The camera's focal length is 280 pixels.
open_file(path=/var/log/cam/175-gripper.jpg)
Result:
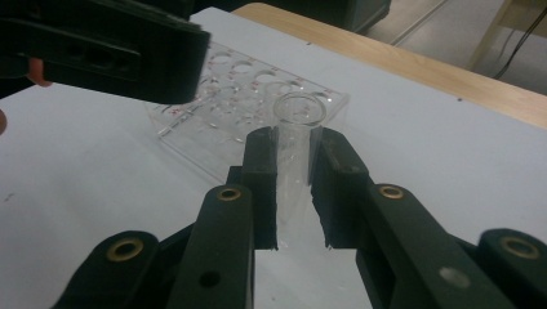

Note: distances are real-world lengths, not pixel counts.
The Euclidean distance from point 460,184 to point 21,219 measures 36 cm.
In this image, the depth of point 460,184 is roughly 23 cm.
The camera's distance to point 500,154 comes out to 26 cm.
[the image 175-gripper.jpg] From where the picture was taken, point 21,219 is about 22 cm away.
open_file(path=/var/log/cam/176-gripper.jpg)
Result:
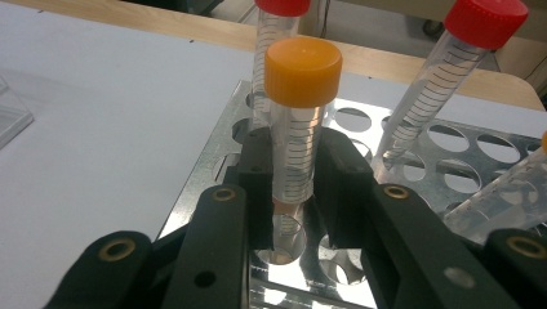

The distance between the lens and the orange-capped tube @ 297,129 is 7 cm.
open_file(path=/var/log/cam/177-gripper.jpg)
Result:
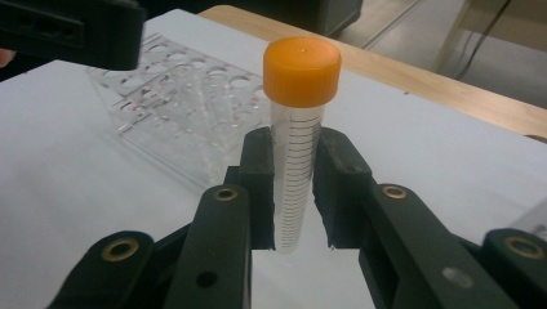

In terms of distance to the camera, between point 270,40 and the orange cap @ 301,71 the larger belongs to point 270,40.
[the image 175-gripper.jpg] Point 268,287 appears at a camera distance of 18 cm.
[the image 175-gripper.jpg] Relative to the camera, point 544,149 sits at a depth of 26 cm.
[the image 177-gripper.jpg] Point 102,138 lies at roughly 28 cm from the camera.
